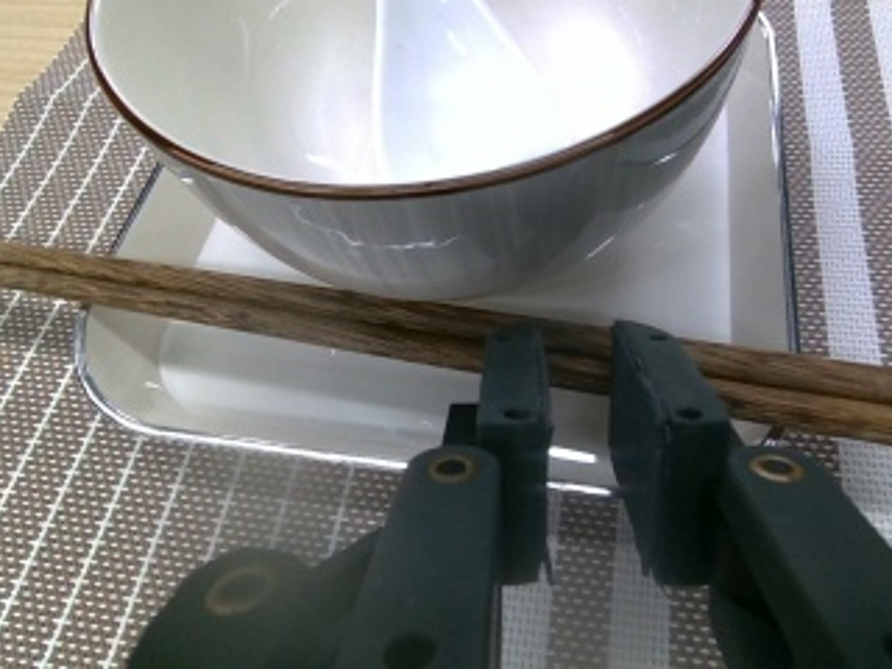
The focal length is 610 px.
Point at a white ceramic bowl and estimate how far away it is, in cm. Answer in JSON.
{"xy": [430, 143], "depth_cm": 13.5}
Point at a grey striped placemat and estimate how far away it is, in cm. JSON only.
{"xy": [87, 508], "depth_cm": 13.1}
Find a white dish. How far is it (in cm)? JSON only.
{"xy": [193, 383], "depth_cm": 14.1}
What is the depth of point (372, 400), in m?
0.137
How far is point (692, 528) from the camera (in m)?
0.075
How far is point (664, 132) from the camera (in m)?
0.085
